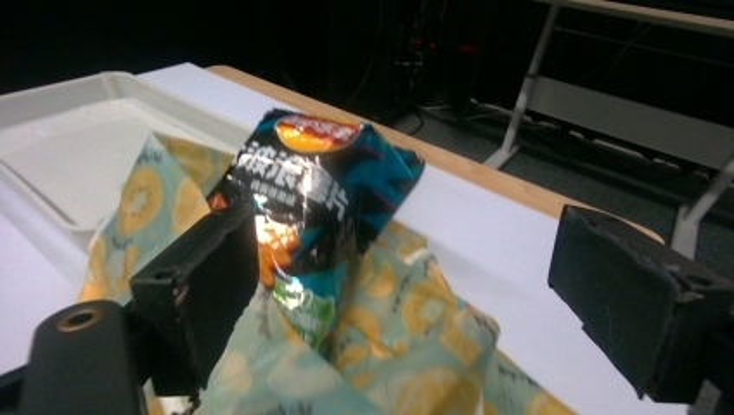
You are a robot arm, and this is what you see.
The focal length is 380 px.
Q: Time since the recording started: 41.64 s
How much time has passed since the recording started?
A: 41.64 s have passed since the recording started.
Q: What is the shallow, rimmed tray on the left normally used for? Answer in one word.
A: Holding
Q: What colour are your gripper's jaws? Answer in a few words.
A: They are black.
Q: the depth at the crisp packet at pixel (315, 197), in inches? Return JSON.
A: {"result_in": 9.8}
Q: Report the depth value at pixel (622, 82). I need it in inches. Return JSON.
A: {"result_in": 58.4}
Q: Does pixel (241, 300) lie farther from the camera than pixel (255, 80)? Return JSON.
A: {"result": false}
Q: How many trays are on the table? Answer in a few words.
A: Just one tray.
